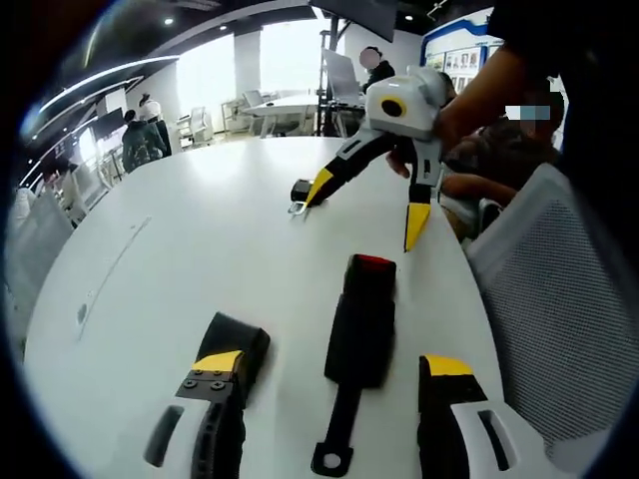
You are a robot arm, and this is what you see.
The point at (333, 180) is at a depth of 23 cm.
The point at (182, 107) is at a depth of 292 cm.
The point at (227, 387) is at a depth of 7 cm.
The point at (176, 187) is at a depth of 39 cm.
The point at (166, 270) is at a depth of 22 cm.
